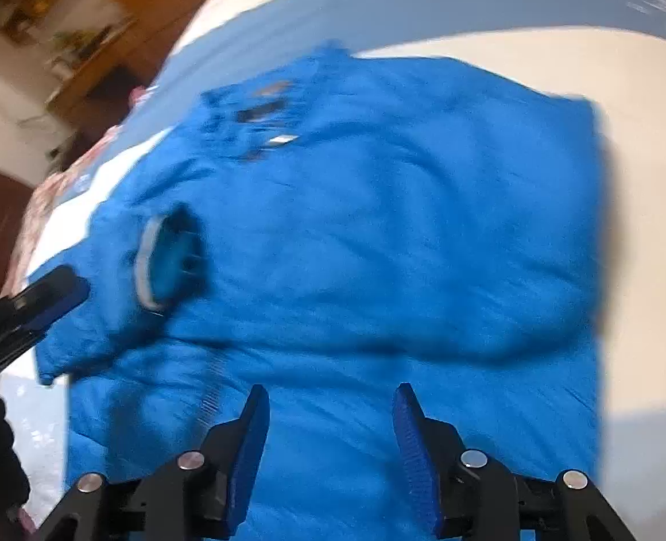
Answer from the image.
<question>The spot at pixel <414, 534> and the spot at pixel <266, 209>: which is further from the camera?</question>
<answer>The spot at pixel <266, 209>.</answer>
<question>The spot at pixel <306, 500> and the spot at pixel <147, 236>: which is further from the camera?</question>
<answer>The spot at pixel <147, 236>.</answer>
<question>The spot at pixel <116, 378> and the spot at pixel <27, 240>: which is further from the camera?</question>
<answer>The spot at pixel <27, 240>.</answer>
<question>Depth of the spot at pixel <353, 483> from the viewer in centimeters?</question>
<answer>16.2 cm.</answer>
